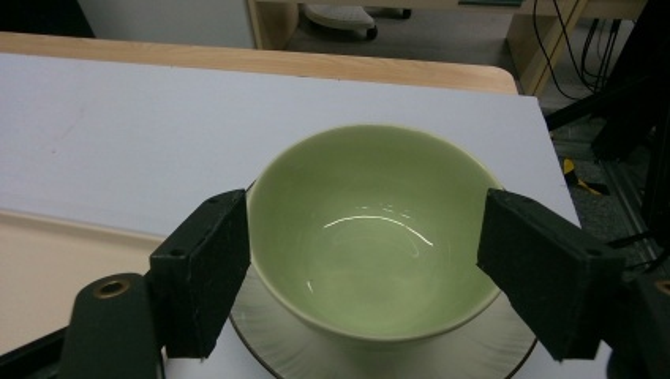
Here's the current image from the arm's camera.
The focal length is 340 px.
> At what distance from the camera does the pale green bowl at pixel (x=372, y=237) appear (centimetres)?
I'd estimate 21.0 centimetres.
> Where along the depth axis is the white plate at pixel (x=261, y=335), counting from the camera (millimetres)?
I'd estimate 166 millimetres.
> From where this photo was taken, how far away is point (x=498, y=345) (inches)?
It's about 6.7 inches away.
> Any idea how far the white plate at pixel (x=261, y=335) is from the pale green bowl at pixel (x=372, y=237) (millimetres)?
My estimate is 84 millimetres.
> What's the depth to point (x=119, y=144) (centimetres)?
30.4 centimetres or so.
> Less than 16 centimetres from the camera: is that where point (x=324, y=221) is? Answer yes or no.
no
